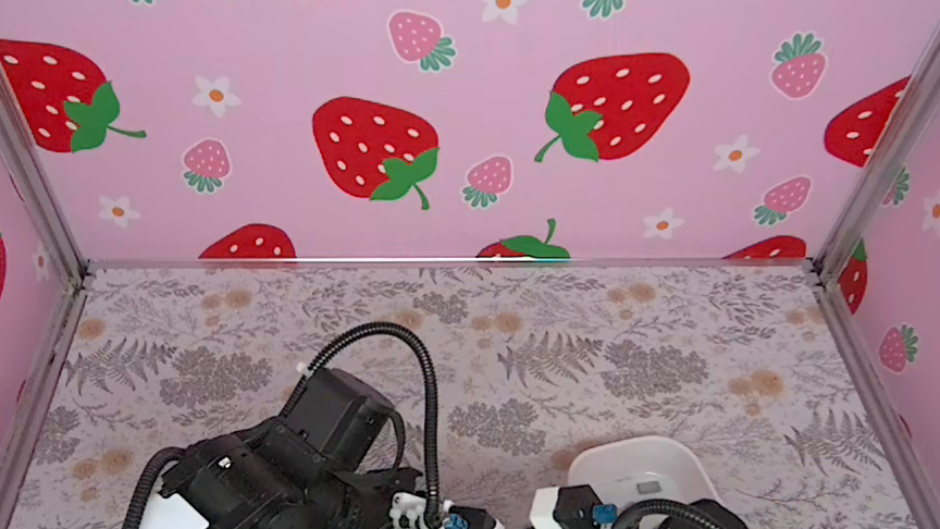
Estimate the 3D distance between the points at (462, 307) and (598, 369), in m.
0.22
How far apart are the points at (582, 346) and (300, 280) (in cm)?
43.7
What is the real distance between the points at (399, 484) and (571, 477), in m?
0.35
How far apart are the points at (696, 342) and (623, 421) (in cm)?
18.6
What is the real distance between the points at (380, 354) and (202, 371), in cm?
25.0
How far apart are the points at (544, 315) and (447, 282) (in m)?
0.16
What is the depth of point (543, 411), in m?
1.07
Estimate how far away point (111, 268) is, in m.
1.24
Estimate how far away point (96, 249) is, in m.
1.25
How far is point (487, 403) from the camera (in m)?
1.07
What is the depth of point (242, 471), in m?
0.52
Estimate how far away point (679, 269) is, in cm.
123.6
